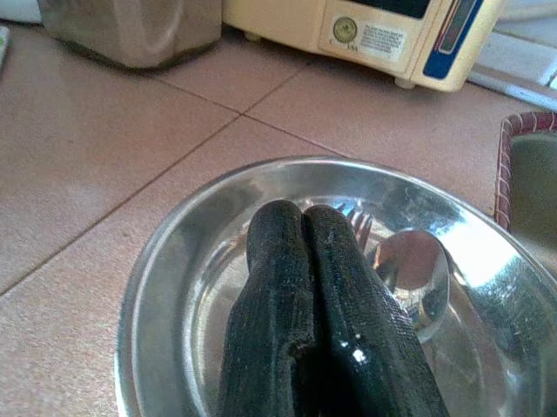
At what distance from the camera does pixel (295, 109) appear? 26.7 centimeters.
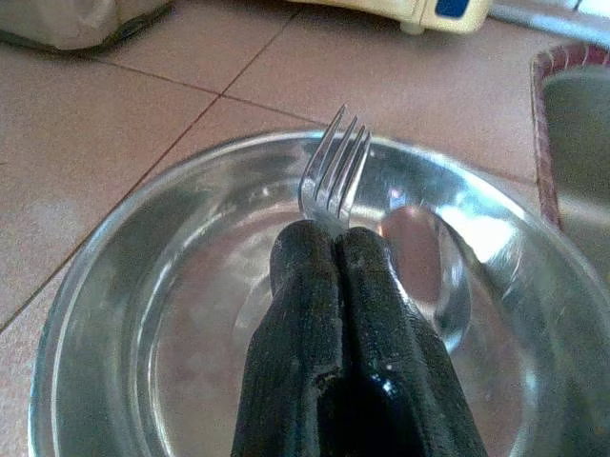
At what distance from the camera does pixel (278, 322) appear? 6.5 centimeters.
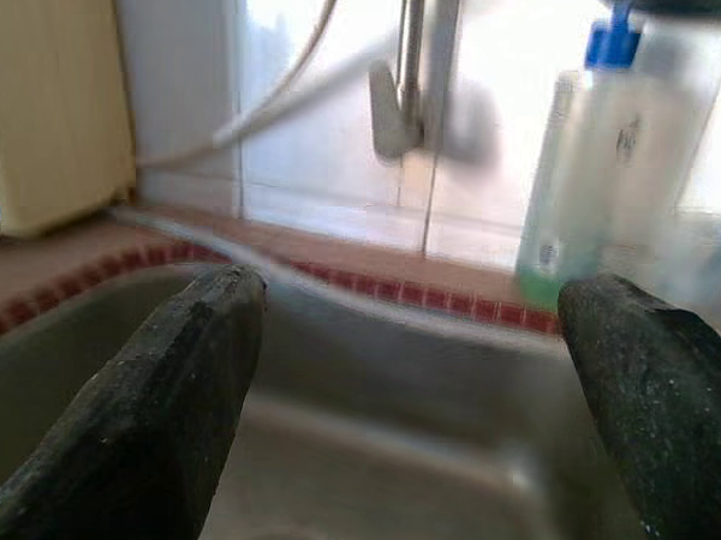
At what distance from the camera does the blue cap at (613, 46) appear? 30.7 centimeters.
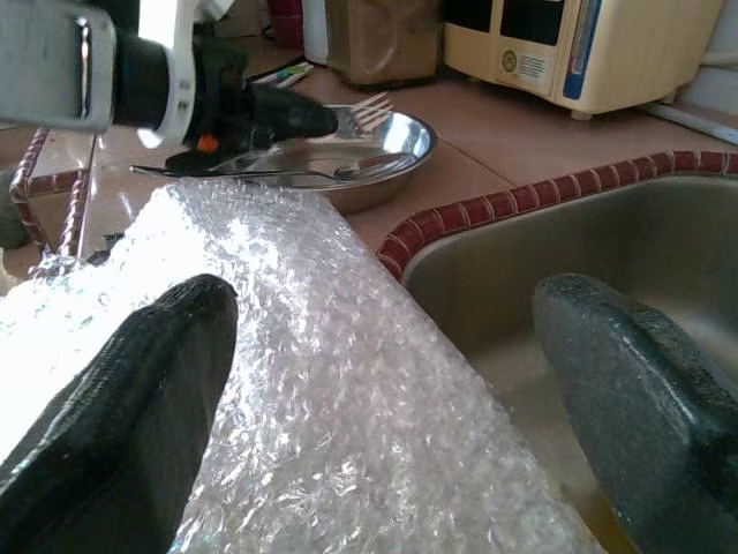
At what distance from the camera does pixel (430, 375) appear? 14.4 centimeters.
